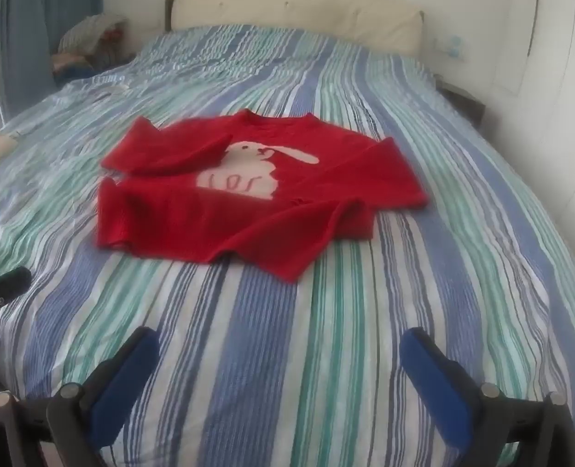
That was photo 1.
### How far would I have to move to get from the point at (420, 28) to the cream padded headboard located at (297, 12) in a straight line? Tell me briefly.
I get 29.0 inches.

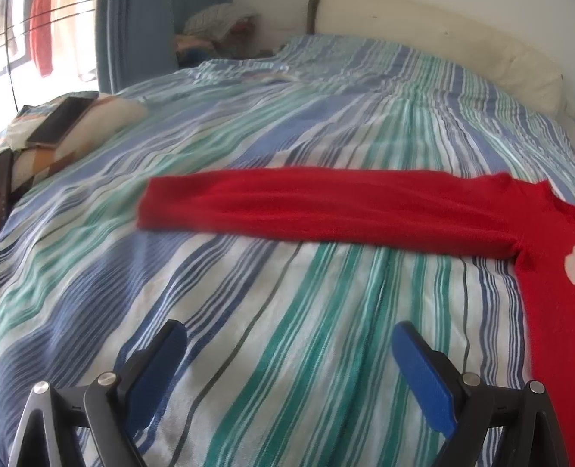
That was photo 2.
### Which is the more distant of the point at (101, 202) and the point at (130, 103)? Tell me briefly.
My answer is the point at (130, 103).

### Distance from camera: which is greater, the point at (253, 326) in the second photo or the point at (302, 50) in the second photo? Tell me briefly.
Looks like the point at (302, 50) in the second photo.

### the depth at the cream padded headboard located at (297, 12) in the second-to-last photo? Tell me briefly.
Estimated at 51.5 inches.

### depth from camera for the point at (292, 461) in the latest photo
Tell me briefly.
About 3.1 inches from the camera.

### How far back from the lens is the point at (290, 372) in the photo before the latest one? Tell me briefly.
Somewhere near 8.1 inches.

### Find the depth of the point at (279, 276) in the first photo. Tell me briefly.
10.5 inches.

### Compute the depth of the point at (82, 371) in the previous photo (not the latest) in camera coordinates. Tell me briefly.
Close to 6.8 inches.

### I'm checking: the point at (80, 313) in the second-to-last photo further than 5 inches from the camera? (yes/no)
yes

